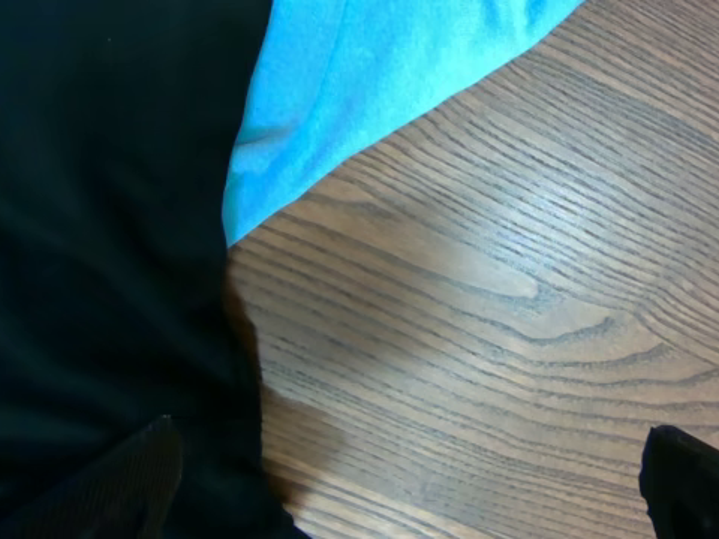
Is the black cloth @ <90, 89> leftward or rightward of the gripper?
left
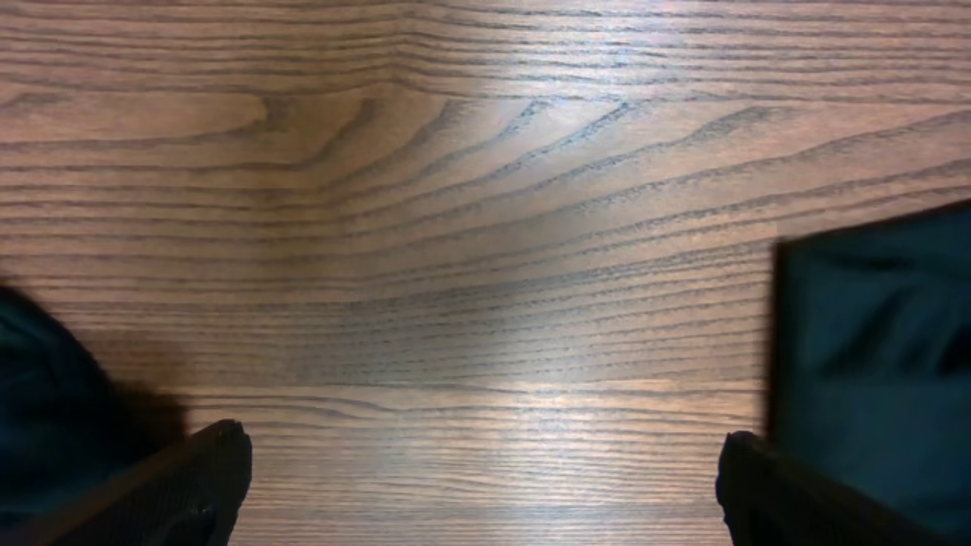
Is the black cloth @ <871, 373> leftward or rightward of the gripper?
right
